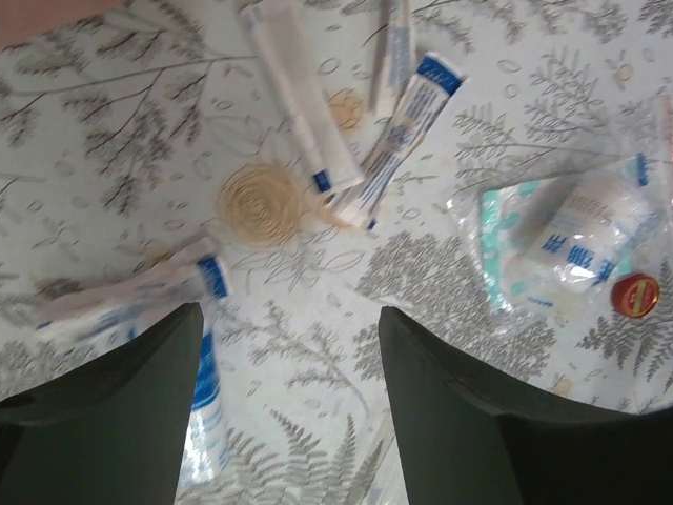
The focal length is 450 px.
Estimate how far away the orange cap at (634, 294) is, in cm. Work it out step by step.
True size ≈ 2.5 cm
Edges: (624, 315), (645, 275)
Size in the image = √((645 - 624)² + (315 - 275)²) = 45 px
Distance = focal length · true size / size in the image = 450 · 2.5 / 45 = 25.0 cm
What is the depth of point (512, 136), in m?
0.220
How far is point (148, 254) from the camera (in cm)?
20.4
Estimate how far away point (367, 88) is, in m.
0.201
